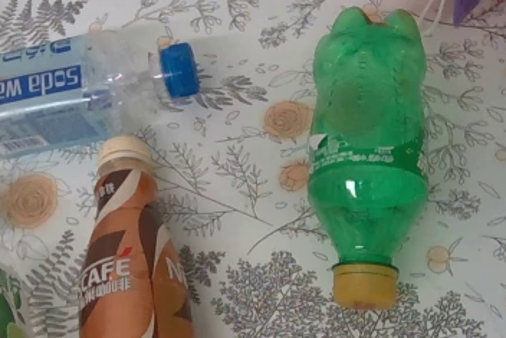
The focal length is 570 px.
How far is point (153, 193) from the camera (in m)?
0.328
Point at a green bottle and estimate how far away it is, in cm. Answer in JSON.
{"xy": [367, 153], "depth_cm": 27.1}
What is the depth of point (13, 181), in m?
0.383
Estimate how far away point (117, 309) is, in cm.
27.1
